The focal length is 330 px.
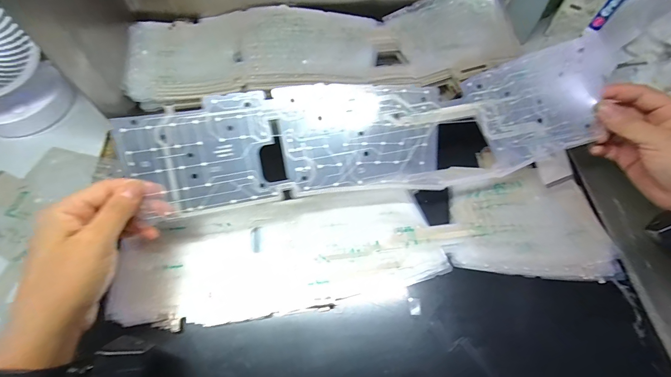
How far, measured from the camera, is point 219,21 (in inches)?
16.45

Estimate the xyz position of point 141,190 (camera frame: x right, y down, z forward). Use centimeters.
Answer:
(-16.1, 0.2, 27.1)

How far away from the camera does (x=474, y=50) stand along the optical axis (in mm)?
401

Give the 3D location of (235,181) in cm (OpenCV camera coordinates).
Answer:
(-8.8, -0.7, 28.8)

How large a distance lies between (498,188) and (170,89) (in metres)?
0.379

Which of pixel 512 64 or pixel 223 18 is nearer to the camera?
pixel 512 64

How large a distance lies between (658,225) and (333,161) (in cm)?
28.4

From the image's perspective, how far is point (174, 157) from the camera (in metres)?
0.278

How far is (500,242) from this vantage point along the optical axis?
0.313 meters

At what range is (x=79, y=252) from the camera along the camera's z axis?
218 mm

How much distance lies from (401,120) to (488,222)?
0.437 ft

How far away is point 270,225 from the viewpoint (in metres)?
0.321

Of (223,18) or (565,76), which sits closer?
(565,76)

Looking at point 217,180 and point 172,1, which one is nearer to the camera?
point 217,180

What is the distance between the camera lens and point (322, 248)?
0.307m

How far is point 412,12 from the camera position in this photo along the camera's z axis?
1.397 feet

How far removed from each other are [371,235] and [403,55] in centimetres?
23.1

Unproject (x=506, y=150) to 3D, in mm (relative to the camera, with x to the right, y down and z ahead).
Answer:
(168, -38, 321)

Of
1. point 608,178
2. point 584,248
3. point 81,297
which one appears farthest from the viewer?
point 608,178

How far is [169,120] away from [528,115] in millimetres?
335

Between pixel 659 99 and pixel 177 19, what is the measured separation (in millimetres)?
537

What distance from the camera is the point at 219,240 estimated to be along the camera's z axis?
1.035 feet

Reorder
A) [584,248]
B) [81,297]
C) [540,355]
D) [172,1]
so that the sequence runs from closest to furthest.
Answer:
[81,297] < [540,355] < [584,248] < [172,1]
